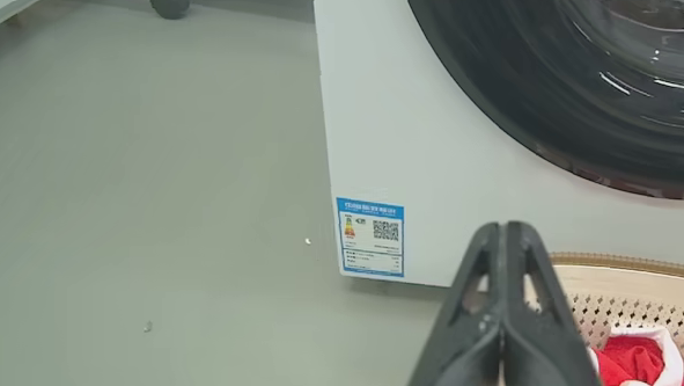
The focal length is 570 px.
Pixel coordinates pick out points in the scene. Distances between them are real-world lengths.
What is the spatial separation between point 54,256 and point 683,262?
73.3 cm

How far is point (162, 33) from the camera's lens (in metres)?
1.268

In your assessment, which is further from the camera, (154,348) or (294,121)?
(294,121)

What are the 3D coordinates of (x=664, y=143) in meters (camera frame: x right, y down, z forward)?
(0.273, -0.045, 0.435)

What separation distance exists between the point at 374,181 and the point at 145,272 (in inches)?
12.72

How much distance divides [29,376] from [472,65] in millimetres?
534

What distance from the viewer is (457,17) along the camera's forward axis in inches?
17.14

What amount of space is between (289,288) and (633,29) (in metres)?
0.485

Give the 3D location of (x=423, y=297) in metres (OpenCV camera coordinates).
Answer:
(0.099, 0.129, 0.694)

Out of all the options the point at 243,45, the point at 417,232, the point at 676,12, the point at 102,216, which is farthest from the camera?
the point at 243,45

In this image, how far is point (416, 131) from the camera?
53.4cm

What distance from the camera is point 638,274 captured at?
0.506 m

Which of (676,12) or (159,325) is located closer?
(676,12)

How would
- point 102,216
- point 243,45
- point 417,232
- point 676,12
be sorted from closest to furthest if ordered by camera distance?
point 676,12, point 417,232, point 102,216, point 243,45

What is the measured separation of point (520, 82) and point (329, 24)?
0.167m

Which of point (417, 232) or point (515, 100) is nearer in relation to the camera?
point (515, 100)

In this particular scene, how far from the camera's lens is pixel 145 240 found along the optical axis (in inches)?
30.99

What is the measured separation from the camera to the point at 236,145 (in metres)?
0.948

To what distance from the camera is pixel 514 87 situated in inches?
17.82

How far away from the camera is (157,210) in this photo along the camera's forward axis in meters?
0.833

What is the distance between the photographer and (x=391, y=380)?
0.605m

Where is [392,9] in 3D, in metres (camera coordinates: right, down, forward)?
(0.042, -0.149, 0.470)

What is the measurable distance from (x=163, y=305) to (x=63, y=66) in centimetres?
62.2
